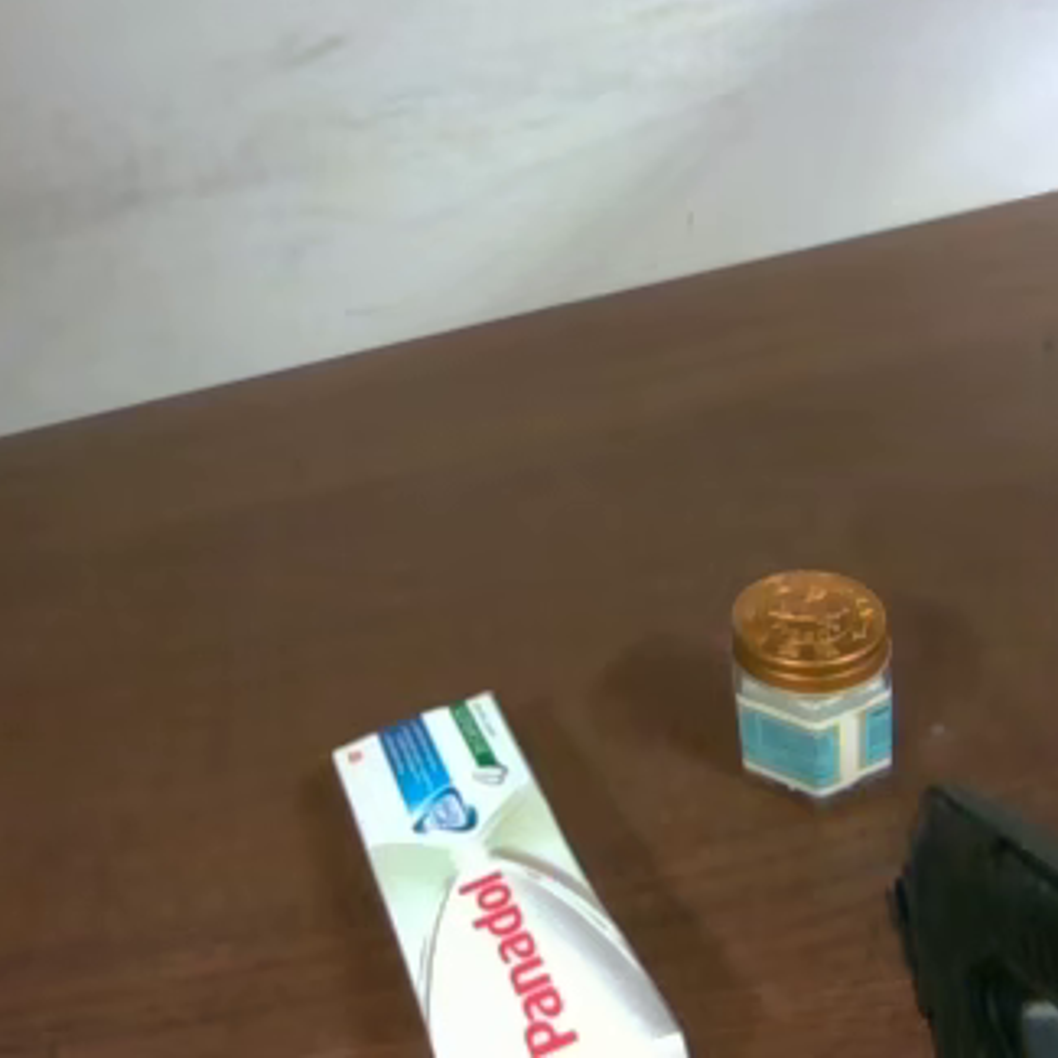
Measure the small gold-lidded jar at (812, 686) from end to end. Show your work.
True size ≈ 6.1 cm
Edge pixels: (812, 571), (812, 795)
Size in the image = 795 - 571 = 224 px
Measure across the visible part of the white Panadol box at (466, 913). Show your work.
True size ≈ 4.7 cm
Edge pixels: (399, 937), (580, 874)
Size in the image = √((580 - 399)² + (937 - 874)²) = 192 px
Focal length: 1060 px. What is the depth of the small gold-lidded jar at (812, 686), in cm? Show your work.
Depth = focal length × true size / size in the image = 1060 × 6.1 / 224 = 28.9 cm
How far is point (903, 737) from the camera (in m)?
0.303
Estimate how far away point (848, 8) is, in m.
0.547
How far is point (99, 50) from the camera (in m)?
0.558
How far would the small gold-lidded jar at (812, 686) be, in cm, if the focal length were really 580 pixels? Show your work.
Depth = focal length × true size / size in the image = 580 × 6.1 / 224 = 15.8 cm
